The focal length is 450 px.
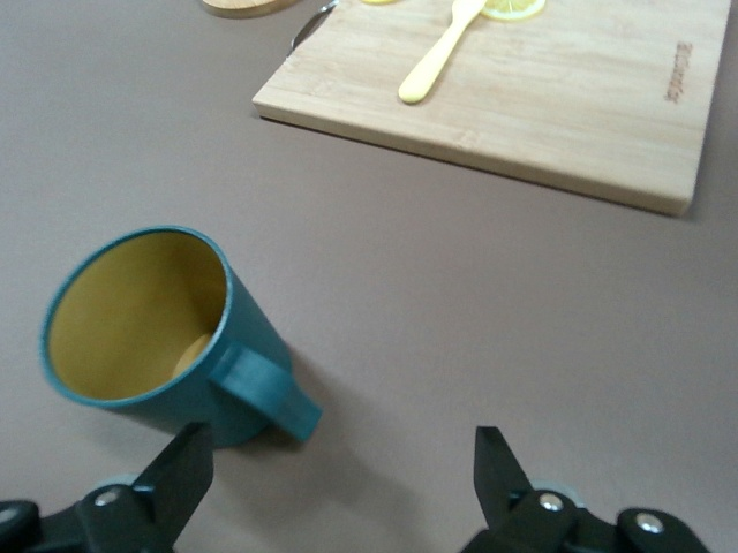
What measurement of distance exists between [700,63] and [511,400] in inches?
11.36

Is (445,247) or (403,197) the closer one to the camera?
(445,247)

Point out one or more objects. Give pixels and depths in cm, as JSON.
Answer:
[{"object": "cup", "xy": [160, 334], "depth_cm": 24.7}]

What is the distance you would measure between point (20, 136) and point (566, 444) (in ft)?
1.704

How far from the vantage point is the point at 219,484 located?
23.1 centimetres

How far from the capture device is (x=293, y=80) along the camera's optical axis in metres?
0.378

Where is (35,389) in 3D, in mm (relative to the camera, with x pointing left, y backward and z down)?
(210, -275, 67)

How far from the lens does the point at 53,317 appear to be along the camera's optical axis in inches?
7.40

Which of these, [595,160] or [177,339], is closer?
[177,339]

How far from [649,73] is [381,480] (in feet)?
1.106

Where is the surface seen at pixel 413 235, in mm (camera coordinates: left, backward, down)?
(-27, -297, -30)

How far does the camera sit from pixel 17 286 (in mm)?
322

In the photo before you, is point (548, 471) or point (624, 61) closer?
point (548, 471)

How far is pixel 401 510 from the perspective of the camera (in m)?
0.213

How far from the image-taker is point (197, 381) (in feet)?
0.552

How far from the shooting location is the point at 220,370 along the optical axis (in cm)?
17.1

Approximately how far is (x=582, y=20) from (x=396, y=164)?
0.206 meters

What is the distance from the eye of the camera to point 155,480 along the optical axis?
11.6 cm
